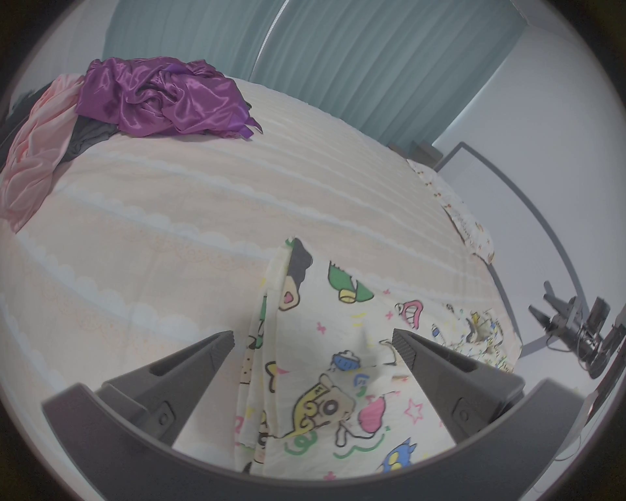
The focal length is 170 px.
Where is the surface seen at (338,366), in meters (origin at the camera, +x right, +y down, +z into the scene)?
(0.016, 0.070, 0.090)

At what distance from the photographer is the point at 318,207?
0.221 m

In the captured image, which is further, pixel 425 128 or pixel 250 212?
pixel 425 128

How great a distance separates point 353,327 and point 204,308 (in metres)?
0.105

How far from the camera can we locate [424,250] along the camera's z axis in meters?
0.309

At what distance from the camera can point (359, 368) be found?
92 mm

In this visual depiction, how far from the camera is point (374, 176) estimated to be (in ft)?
1.388

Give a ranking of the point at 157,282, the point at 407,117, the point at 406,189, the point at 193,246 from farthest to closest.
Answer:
the point at 407,117 > the point at 406,189 > the point at 193,246 > the point at 157,282

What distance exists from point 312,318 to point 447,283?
0.336 metres

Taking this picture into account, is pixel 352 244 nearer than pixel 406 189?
Yes

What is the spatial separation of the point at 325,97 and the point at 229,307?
149.2 cm

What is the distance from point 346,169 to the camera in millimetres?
355

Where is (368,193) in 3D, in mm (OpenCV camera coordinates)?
(116, -117, 328)

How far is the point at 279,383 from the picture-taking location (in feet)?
0.236

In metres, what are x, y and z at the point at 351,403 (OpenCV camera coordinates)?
(0.023, 0.088, 0.075)

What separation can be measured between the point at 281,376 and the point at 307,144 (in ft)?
1.359

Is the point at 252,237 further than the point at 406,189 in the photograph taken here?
No

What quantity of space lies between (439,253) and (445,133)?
161.1cm

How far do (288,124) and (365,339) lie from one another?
0.505 m

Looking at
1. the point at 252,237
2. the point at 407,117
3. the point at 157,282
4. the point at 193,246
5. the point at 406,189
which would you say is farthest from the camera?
the point at 407,117

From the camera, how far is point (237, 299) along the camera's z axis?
0.116m

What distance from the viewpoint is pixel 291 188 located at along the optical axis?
221 mm

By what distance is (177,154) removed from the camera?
0.164m
